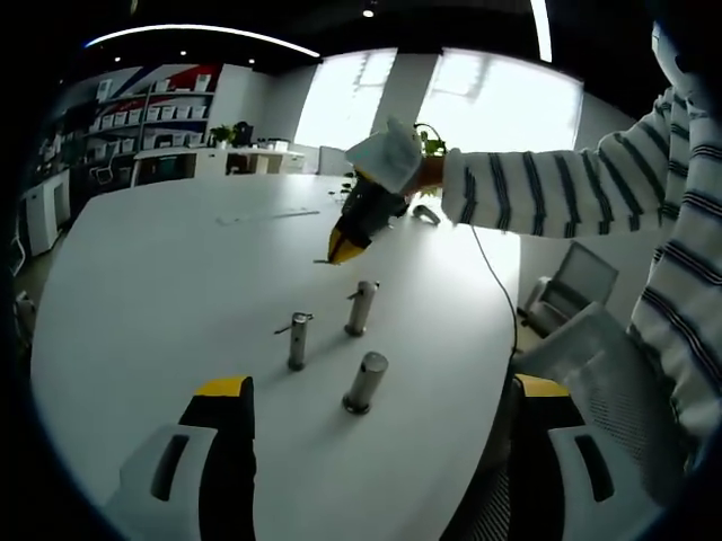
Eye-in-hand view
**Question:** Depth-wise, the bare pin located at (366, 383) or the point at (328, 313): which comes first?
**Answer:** The bare pin located at (366, 383)

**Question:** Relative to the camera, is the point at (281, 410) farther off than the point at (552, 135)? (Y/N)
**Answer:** N

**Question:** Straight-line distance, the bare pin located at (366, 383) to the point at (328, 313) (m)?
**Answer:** 0.142 m

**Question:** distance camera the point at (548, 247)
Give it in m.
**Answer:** 1.932 m

